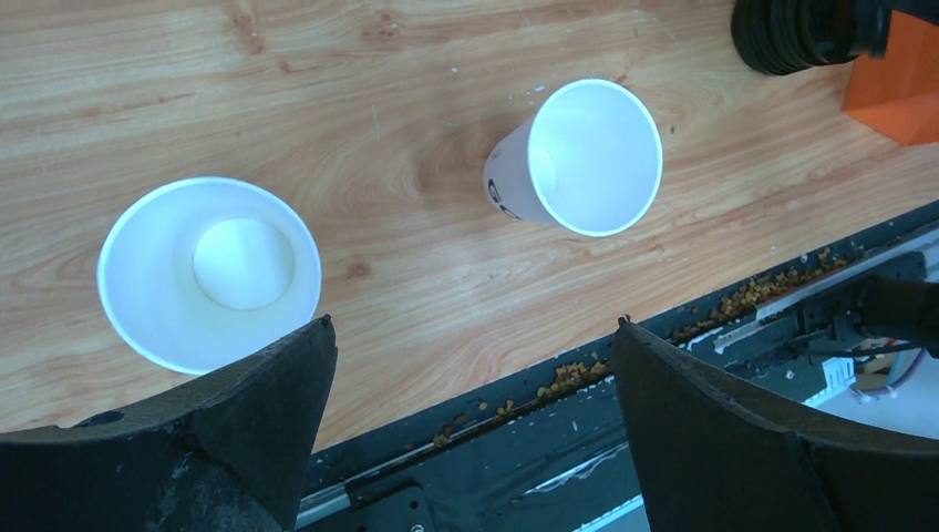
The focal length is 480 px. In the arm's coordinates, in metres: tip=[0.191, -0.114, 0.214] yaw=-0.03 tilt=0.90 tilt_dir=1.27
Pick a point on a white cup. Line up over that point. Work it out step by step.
White cup: pixel (571, 172)
Spot straight below the gripper: (381, 284)
Offset right in the picture ≈ 0.136 m
Offset up in the picture ≈ 0.084 m
Picture right, in the arm's axes = (cos(yaw), sin(yaw)) = (cos(-0.03), sin(-0.03)) = (1.000, -0.030)
Picture up, in the arm's axes = (-sin(yaw), cos(yaw)) = (0.030, 1.000)
Move = offset right * picture right + offset up * picture up = 0.136 * (1.000, -0.030) + 0.084 * (0.030, 1.000) = (0.139, 0.080) m
New position = tip + move = (0.191, -0.114) + (0.139, 0.080) = (0.330, -0.034) m
Length of the move = sqrt(0.139^2 + 0.080^2) = 0.160 m
Lined up already (within 0.02 m)? 0.160 >= 0.02, so no
